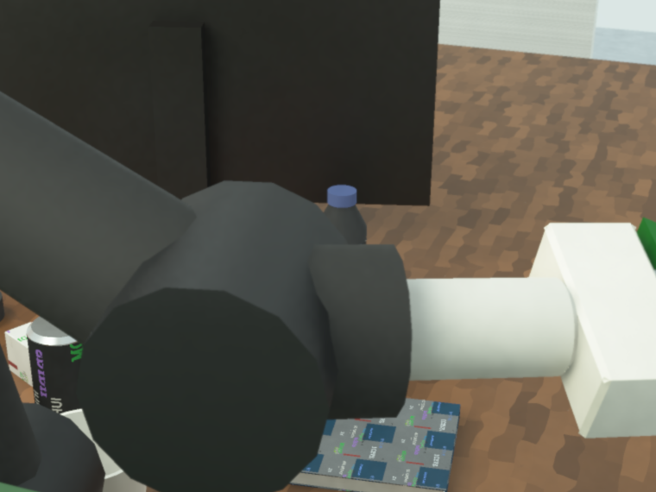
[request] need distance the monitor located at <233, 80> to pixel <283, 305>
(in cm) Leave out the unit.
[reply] 82.3
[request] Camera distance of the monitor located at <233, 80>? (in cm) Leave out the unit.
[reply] 120.5
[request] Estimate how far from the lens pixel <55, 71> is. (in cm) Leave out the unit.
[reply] 121.1
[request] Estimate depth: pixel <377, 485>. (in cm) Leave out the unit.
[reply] 89.9
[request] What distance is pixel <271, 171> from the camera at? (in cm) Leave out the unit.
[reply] 124.7
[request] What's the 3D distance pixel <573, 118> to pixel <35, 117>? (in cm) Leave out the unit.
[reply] 139.6
